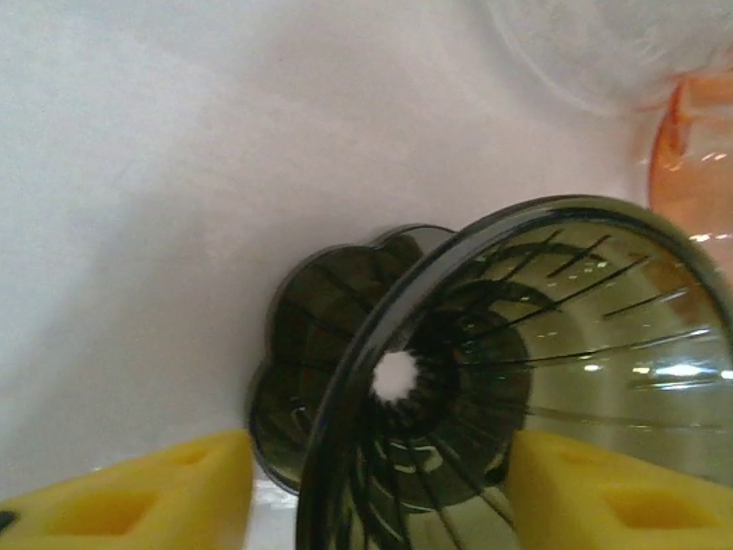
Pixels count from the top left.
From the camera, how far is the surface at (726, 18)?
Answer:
Roughly 0.223 metres.
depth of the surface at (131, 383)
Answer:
0.145 metres.
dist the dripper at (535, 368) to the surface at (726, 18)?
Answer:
I'd say 0.191 metres.
